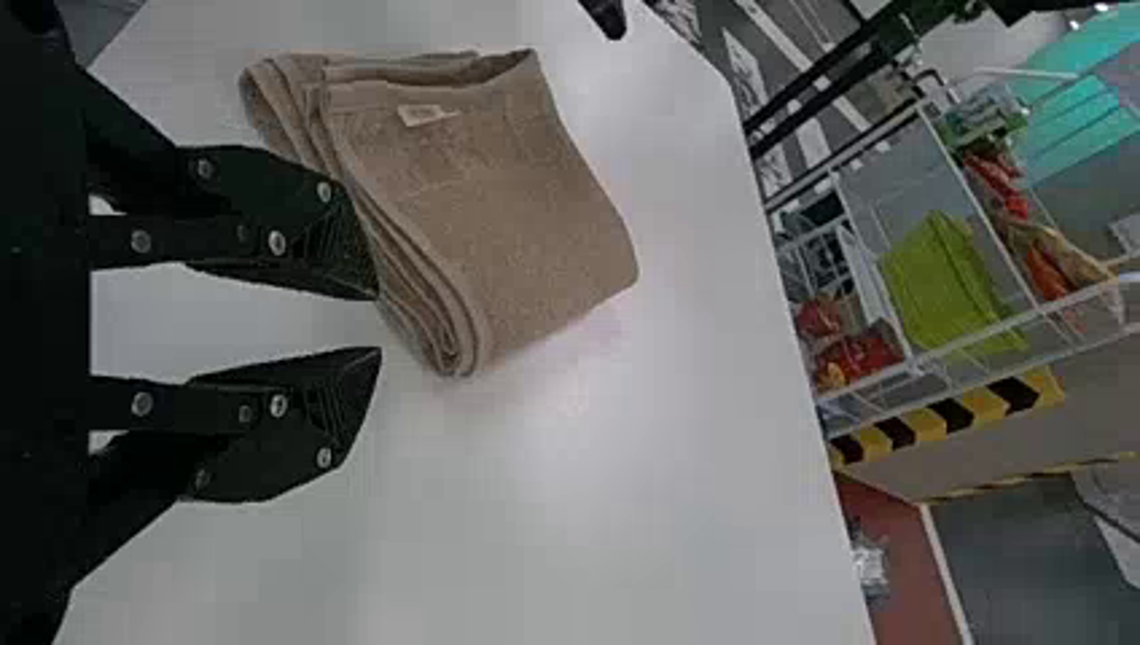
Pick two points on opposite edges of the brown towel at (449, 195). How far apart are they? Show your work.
Real size ~ 19.4 cm
Endpoints: (379, 60), (526, 341)
Size in the image = sqrt((526 - 379)**2 + (341 - 60)**2) = 317 px
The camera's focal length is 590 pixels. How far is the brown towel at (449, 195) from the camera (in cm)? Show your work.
Depth = focal length * real size / size in the image = 590 * 19.4 / 317 = 36.1 cm
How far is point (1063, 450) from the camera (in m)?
2.123
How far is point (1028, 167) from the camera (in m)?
2.008
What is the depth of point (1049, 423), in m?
1.965
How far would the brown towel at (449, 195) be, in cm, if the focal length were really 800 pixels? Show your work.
Depth = focal length * real size / size in the image = 800 * 19.4 / 317 = 49.0 cm
